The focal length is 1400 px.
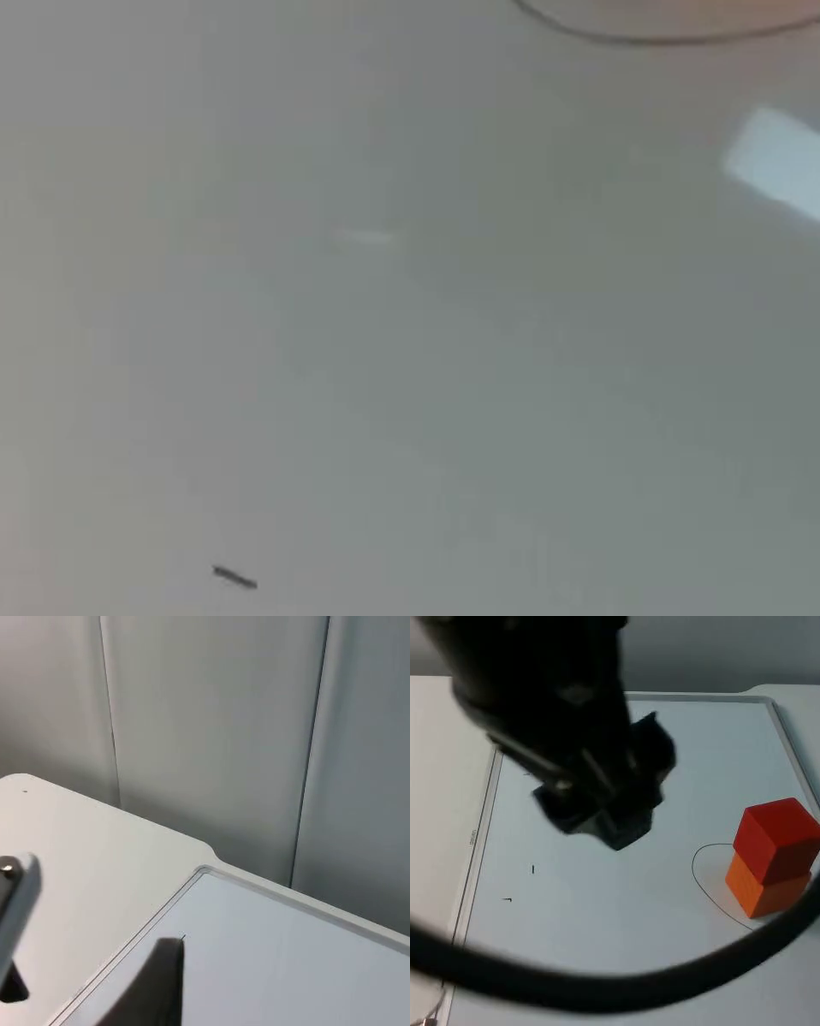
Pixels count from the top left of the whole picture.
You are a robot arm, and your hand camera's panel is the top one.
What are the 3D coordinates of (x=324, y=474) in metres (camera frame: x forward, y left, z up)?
(0.365, 0.022, -0.043)

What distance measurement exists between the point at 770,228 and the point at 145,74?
0.169m

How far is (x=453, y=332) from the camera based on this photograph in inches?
14.32

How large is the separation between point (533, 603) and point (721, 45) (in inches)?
5.90

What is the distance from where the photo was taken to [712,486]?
13.63 inches

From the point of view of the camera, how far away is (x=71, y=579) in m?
0.374

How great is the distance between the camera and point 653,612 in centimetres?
34.5

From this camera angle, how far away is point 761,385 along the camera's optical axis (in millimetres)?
347

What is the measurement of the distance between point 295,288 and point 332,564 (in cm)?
7.2

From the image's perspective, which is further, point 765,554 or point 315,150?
point 315,150

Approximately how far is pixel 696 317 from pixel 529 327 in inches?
1.68

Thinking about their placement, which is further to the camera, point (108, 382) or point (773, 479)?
point (108, 382)

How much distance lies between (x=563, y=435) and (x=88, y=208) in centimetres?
13.9

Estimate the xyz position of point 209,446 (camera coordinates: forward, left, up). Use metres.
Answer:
(0.372, 0.052, -0.036)

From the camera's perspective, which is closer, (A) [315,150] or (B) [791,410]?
(B) [791,410]

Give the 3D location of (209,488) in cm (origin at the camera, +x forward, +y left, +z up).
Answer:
(37.0, 5.2, -4.7)

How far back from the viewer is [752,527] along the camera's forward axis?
343 mm

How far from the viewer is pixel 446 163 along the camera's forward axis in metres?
0.370

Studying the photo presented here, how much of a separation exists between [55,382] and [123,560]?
0.164ft

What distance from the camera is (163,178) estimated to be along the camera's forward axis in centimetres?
38.4

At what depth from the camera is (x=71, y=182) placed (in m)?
0.388
